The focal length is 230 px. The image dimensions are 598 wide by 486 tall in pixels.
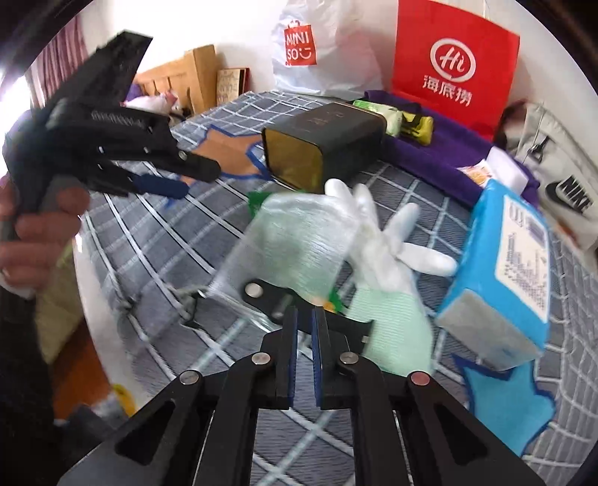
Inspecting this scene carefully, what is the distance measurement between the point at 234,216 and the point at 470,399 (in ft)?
0.826

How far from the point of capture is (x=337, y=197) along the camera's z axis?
0.543 ft

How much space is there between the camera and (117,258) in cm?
18.1

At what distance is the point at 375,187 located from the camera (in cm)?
23.3

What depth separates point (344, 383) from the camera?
0.229ft

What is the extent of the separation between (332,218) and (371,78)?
39.3cm

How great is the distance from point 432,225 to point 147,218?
0.993 ft

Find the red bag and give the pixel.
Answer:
(452, 64)

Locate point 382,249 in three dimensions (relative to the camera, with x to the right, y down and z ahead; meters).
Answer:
(0.055, -0.004, 0.155)

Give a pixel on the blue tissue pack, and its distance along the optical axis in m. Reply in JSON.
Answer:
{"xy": [500, 269], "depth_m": 0.109}

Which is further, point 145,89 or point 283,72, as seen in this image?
point 145,89

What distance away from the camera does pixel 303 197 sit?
0.169 m

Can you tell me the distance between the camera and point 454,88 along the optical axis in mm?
260

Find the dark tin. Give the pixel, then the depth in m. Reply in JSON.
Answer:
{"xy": [324, 138], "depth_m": 0.178}

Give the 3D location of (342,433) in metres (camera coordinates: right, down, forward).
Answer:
(0.024, 0.111, 0.110)

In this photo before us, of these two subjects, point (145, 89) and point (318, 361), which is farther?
point (145, 89)

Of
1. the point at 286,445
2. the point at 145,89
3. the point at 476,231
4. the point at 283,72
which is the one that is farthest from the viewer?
the point at 145,89

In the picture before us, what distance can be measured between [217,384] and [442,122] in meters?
0.475

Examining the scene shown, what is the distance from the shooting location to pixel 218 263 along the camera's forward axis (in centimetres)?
17.7

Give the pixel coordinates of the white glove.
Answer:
(385, 231)

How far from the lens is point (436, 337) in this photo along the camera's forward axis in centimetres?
14.2
